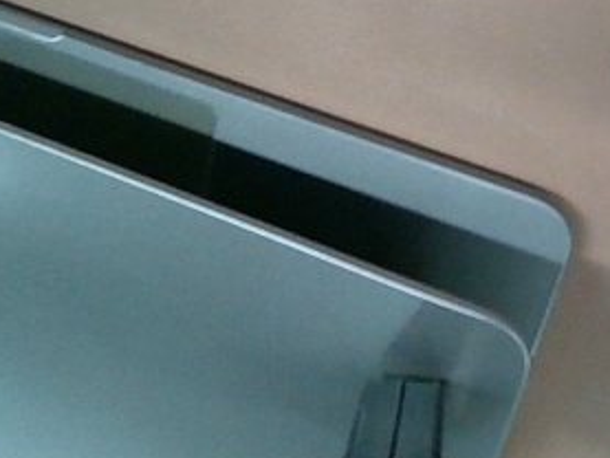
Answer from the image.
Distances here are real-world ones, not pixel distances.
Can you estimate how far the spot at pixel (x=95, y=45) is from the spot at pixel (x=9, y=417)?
About 3.6 in apart.
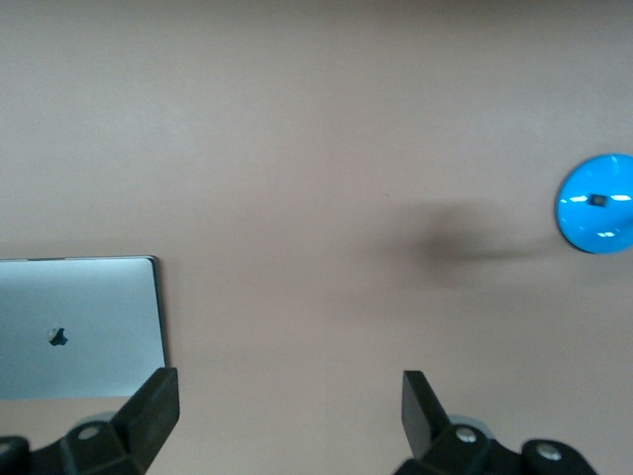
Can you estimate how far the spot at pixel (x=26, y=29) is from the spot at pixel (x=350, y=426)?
About 27.9 in apart.
